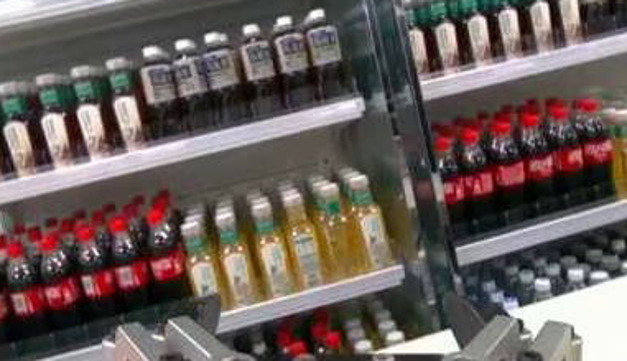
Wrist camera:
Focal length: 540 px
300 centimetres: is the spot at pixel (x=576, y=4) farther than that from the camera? No
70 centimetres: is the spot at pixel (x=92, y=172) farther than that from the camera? Yes
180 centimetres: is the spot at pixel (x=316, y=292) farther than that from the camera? No
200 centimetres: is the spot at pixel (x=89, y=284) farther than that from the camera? No
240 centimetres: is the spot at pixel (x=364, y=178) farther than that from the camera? No
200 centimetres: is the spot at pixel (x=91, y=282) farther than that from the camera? No
